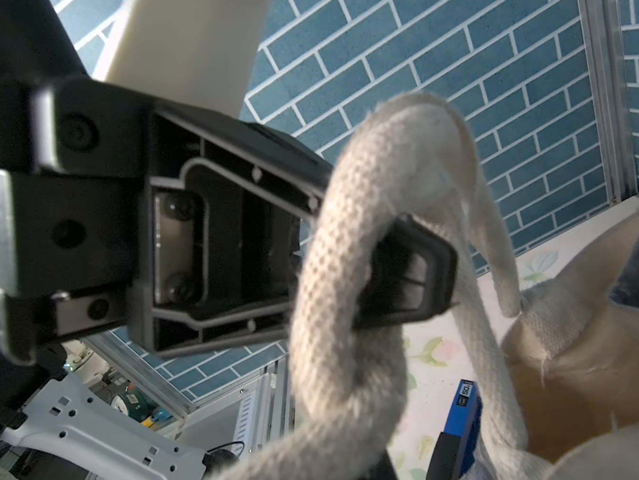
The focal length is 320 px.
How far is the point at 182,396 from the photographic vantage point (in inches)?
30.47

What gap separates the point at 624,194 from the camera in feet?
1.872

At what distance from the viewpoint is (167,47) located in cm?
8.8

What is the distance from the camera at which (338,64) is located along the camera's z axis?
1.636ft

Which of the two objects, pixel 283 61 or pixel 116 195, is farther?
pixel 283 61

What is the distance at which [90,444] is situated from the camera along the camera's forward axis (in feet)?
1.099

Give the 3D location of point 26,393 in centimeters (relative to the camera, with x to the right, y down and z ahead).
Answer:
(-26.1, 12.8, 30.5)

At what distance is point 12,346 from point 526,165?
68.9 cm

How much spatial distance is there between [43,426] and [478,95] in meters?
0.681

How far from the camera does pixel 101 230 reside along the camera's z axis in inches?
3.03

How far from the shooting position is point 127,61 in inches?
3.31

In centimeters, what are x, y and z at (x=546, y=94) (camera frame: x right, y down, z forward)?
(38.6, -23.0, 52.6)

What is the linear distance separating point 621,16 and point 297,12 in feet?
1.562

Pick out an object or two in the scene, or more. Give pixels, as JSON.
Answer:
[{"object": "coarse woven handle", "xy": [334, 252]}]

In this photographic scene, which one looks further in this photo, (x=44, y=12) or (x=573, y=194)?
(x=573, y=194)

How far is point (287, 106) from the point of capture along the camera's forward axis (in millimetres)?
520

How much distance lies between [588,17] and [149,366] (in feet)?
3.326

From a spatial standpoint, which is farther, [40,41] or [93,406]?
[93,406]
